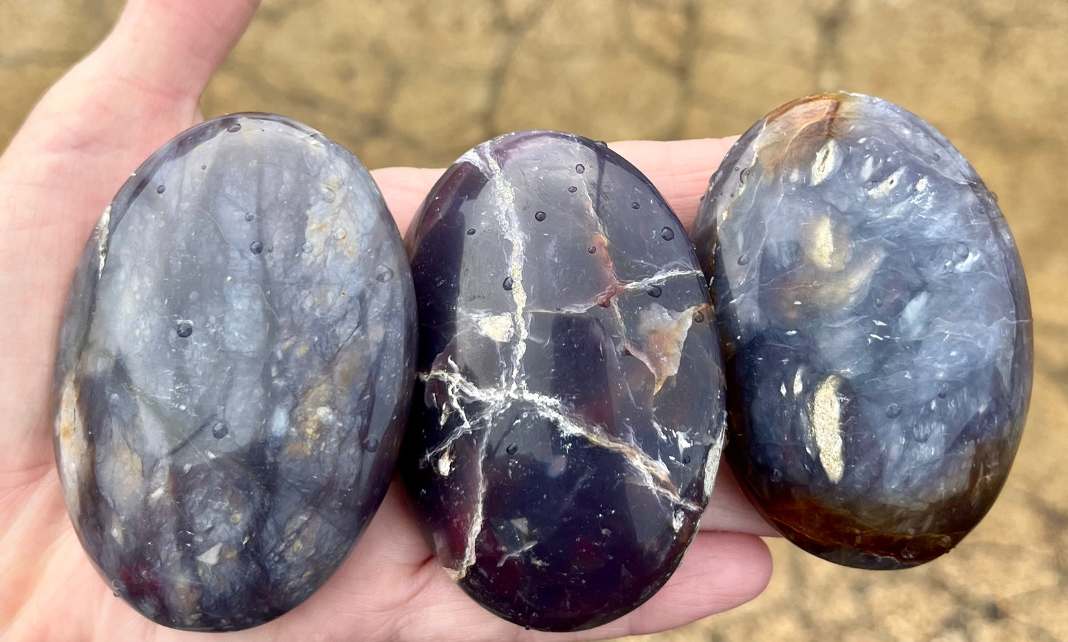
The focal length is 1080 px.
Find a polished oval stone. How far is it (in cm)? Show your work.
Pixel: (235, 371)
Edge pixels: (192, 627), (278, 119)
Apparent size = √((278 - 192)² + (627 - 119)²) = 515 px
Actual size ≈ 7.2 cm
Distance = focal length × actual size / apparent size = 1080 × 7.2 / 515 = 15.1 cm
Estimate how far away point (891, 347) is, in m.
0.163
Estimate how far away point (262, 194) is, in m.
0.153
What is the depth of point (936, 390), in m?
0.162
